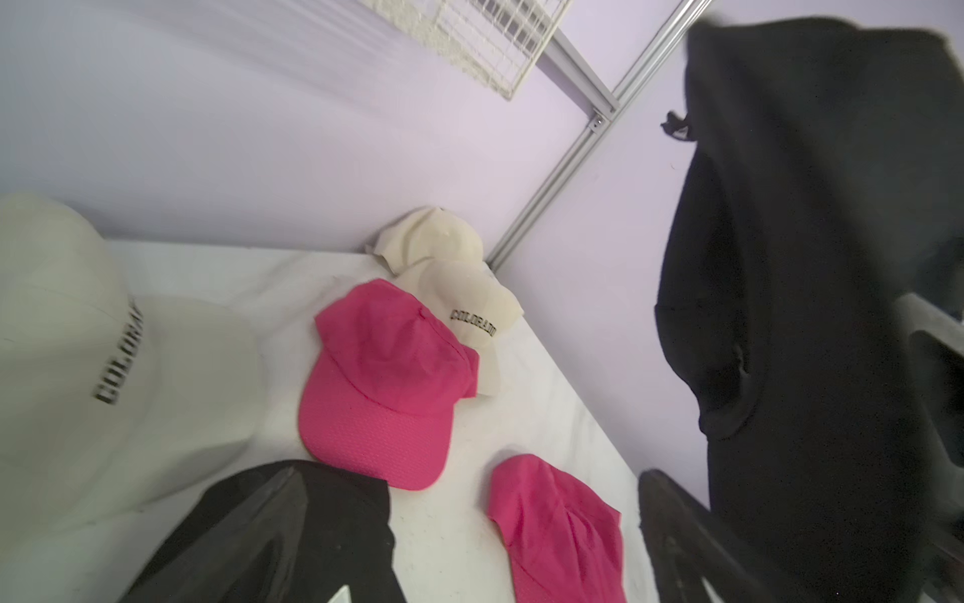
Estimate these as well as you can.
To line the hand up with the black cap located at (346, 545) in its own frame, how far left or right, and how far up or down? left by 0.09m / down by 0.16m
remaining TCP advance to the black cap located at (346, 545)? approximately 0.07m
